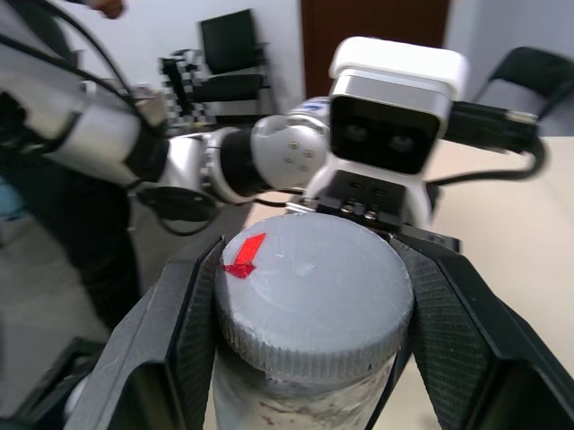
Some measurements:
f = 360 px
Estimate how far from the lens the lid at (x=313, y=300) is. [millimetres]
77 mm
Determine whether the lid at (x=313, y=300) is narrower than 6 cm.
yes
